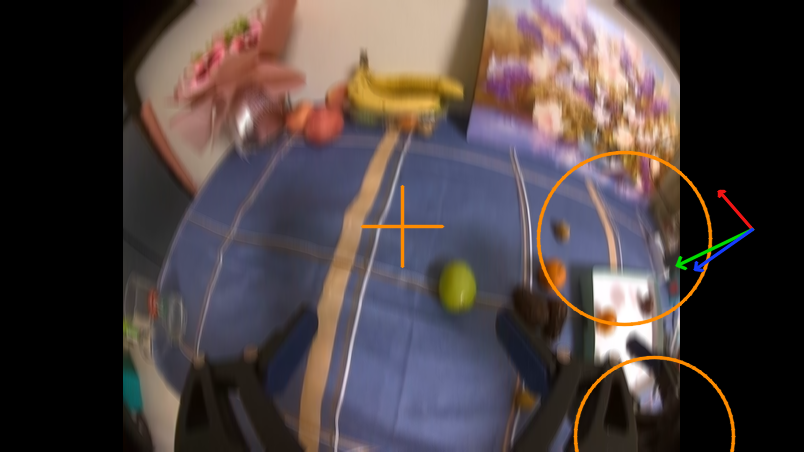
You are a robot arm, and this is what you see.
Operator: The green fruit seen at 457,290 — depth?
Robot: 19.8 cm, roughly.
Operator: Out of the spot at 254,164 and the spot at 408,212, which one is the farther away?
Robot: It would be the spot at 254,164.
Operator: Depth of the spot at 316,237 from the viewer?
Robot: Close to 25.0 cm.
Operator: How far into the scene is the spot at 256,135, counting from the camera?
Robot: 30.4 cm, roughly.
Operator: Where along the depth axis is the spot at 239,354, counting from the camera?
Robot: About 17.7 cm.
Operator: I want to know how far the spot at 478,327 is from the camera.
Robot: 20.9 cm or so.
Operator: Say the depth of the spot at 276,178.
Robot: The camera is 30.0 cm from the spot at 276,178.
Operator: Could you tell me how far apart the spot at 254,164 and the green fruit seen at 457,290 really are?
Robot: It comes to 41.6 cm.
